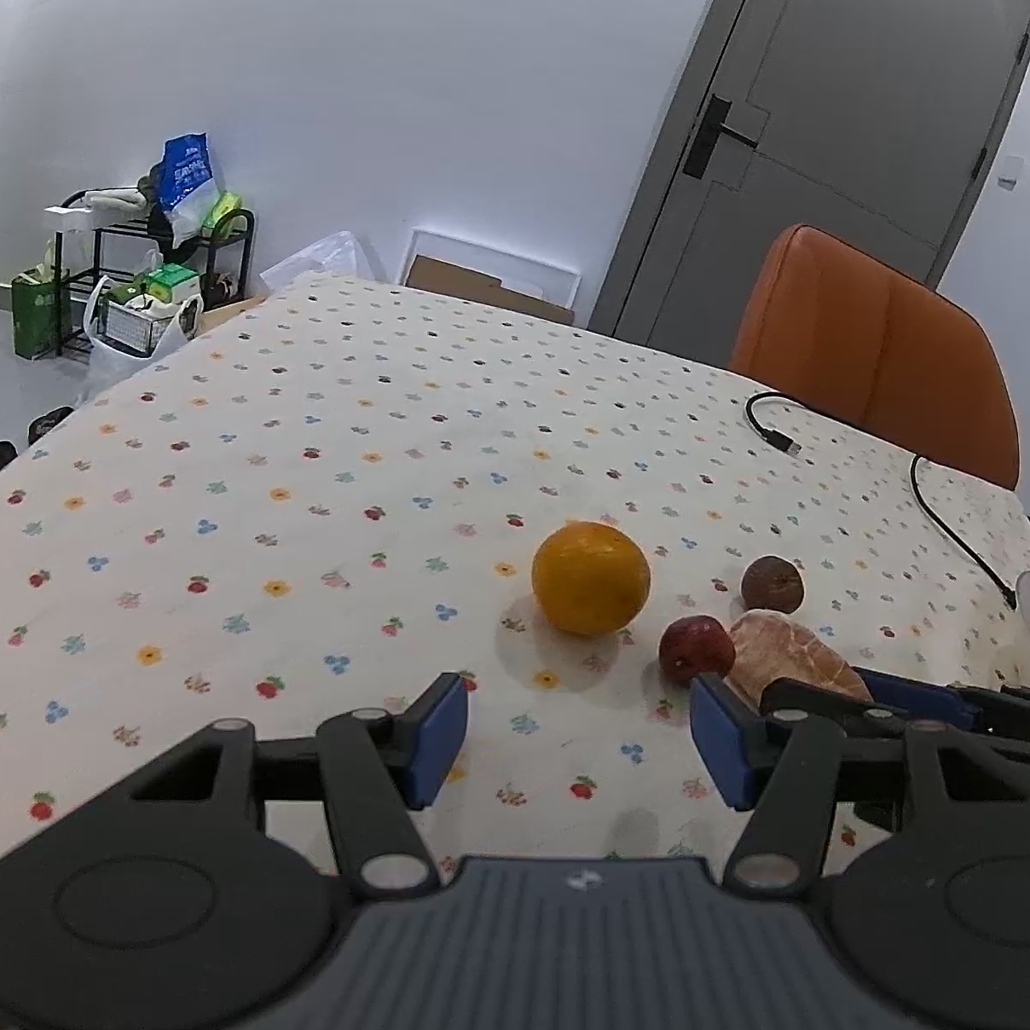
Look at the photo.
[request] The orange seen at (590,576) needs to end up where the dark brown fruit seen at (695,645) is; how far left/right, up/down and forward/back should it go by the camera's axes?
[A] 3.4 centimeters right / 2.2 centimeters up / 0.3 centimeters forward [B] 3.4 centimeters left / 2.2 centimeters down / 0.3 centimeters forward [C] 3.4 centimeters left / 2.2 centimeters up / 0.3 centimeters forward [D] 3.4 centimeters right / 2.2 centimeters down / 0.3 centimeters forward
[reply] [D]
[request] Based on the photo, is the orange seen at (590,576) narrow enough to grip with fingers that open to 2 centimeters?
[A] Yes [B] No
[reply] [B]
